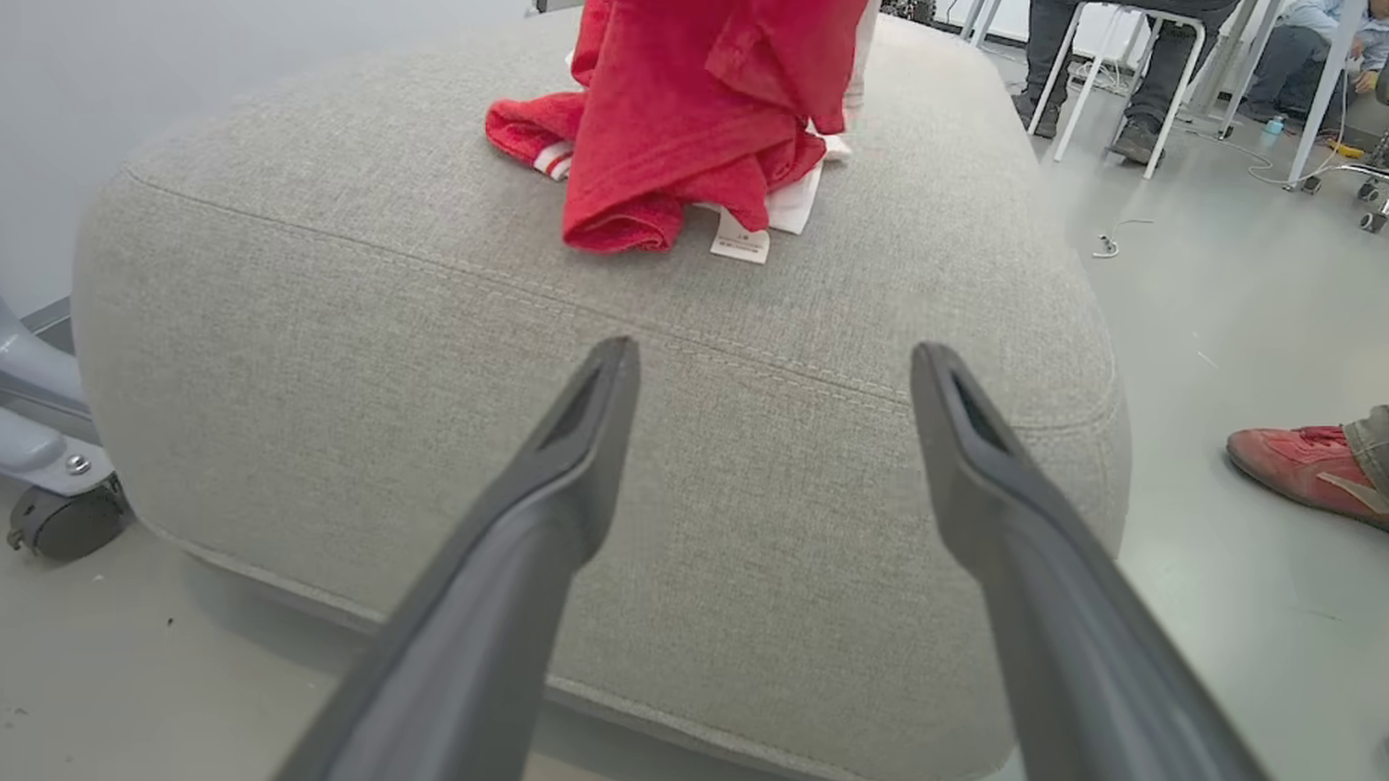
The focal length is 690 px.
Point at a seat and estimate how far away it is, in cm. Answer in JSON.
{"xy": [490, 404], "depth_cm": 28.5}
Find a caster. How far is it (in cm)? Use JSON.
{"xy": [57, 517], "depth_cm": 45.6}
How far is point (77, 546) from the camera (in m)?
0.470
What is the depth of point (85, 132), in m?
0.569
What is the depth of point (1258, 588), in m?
0.681
